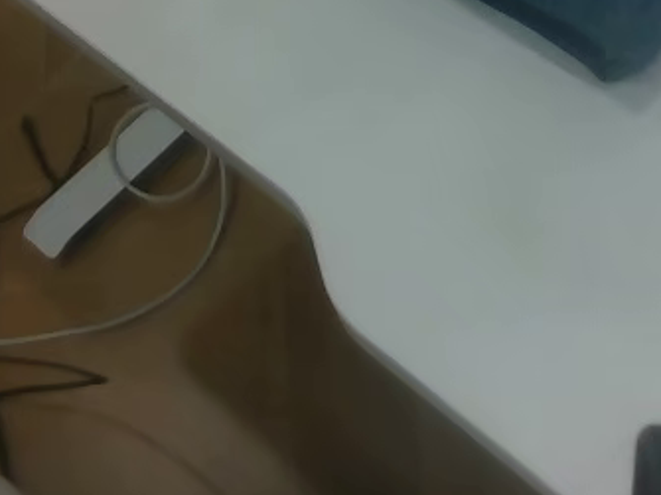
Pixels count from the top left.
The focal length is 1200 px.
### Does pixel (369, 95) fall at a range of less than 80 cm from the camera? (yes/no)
Yes.

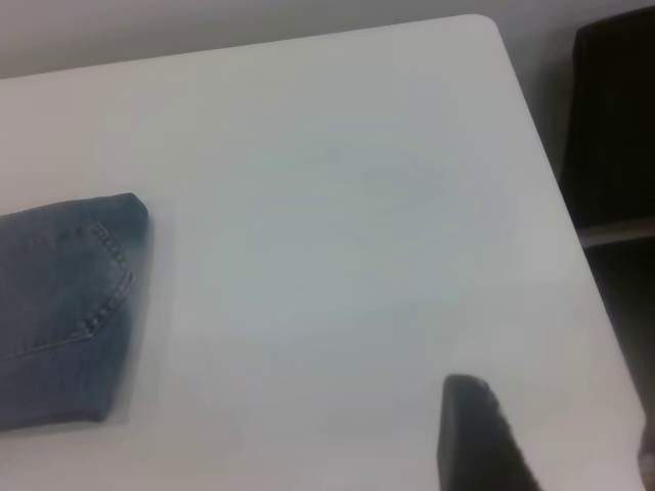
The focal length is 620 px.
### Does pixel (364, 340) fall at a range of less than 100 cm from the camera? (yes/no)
Yes.

